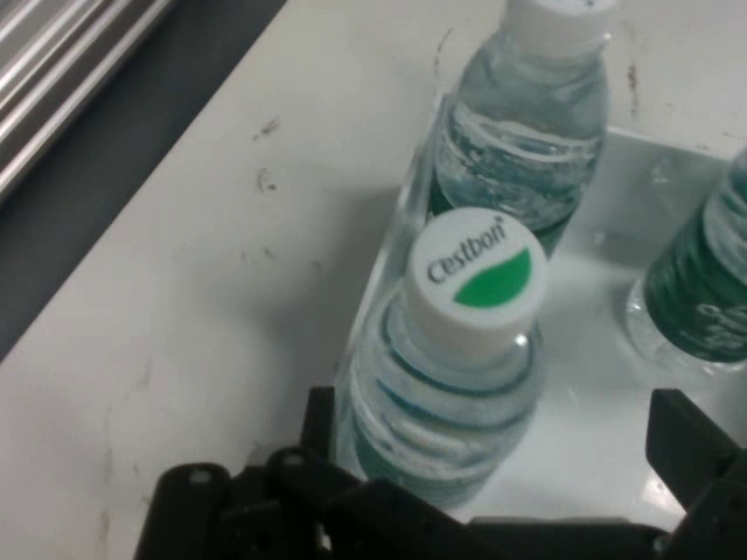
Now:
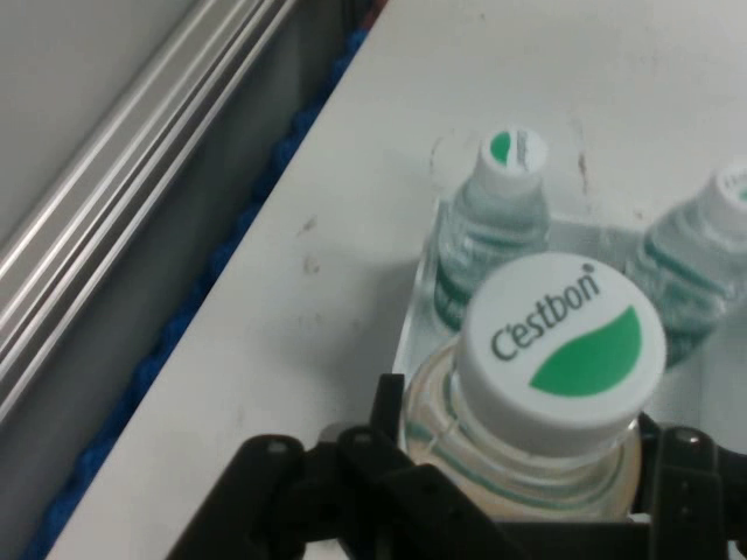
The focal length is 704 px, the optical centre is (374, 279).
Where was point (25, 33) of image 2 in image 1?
out of view
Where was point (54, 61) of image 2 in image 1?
out of view
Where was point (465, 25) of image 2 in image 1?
out of view
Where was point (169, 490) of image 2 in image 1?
[39, 472]
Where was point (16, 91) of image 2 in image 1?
out of view
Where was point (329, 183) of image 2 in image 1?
[300, 78]
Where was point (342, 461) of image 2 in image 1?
on the gripper
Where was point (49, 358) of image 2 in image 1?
out of view
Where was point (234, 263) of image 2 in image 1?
[161, 172]
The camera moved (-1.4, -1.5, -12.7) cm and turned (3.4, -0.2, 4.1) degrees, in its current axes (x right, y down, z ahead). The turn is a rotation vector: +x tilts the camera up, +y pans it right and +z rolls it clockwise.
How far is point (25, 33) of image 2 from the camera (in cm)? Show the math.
Match in image 1: out of view, so can't triangulate
Depth by eye ~ 53.2 cm
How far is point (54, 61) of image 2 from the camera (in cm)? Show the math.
Match in image 1: out of view, so can't triangulate
Depth by eye ~ 56.8 cm
